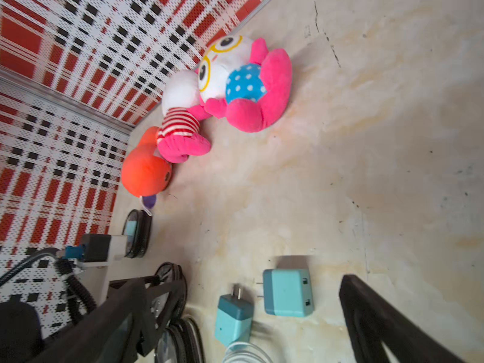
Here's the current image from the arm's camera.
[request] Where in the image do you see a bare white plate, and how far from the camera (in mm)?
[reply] Not visible.
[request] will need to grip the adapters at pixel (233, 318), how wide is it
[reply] 45 millimeters.
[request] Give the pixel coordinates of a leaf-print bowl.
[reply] No leaf-print bowl visible.
